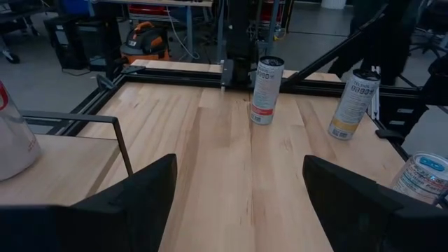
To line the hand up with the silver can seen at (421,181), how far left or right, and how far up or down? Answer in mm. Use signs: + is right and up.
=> 239, -107
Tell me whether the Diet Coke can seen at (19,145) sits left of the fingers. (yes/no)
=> yes
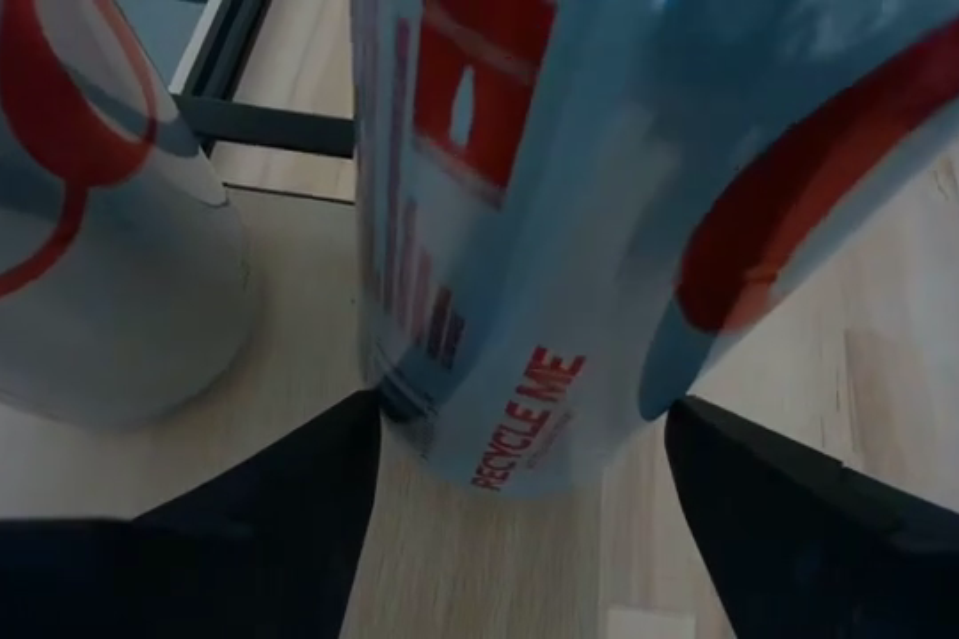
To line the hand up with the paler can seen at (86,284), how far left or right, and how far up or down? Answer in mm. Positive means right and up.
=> -70, 32
